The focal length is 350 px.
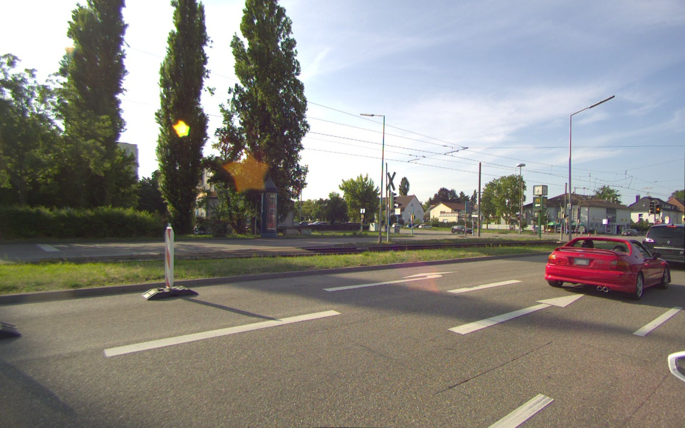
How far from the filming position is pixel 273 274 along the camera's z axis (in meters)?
8.25

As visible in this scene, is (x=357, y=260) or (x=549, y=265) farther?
(x=357, y=260)

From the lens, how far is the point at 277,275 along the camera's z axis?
8281 mm

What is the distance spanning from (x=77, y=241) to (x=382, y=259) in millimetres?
18494

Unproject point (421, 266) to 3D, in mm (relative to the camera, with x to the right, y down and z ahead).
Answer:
(2287, 1458, 10568)

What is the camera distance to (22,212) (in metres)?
21.2

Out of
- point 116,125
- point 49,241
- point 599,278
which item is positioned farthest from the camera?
point 116,125

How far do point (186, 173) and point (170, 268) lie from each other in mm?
33353

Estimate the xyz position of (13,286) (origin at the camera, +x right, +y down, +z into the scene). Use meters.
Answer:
(-5.46, 1.11, 5.78)

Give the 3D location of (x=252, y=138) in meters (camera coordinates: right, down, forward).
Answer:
(-10.54, -8.56, 39.83)

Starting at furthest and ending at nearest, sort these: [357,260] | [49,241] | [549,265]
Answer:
[49,241]
[357,260]
[549,265]

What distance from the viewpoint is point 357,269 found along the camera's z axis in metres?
9.56

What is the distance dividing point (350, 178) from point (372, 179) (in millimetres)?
4296

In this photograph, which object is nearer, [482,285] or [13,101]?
[482,285]

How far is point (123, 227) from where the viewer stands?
24.8 metres

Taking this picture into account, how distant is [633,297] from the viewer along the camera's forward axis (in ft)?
23.3

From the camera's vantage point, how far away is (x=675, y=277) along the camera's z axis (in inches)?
394

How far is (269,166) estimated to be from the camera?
37969 mm

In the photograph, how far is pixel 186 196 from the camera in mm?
38427

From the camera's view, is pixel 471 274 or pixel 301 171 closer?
pixel 471 274

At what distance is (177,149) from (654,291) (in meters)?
40.2

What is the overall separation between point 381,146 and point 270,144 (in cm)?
1797

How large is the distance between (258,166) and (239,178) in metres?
3.01
